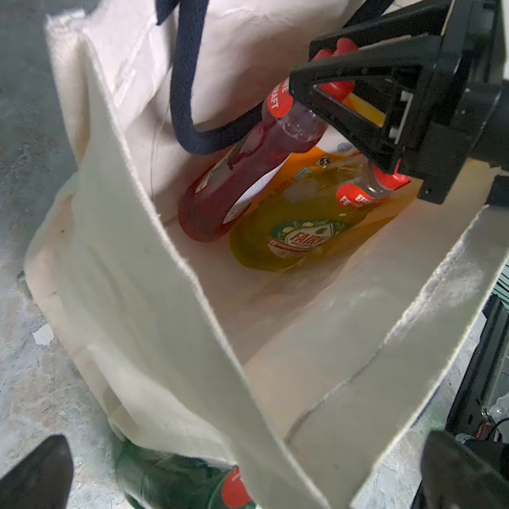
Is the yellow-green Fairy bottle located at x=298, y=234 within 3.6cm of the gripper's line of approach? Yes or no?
No.
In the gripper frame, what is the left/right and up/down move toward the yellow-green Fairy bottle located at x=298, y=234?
Right 4.8cm, down 4.9cm.
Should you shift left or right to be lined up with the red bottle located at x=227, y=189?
Left.
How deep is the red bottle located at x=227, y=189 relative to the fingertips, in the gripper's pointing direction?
Approximately 21.4cm.
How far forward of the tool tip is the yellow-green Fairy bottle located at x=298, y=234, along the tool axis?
Approximately 22.8cm.
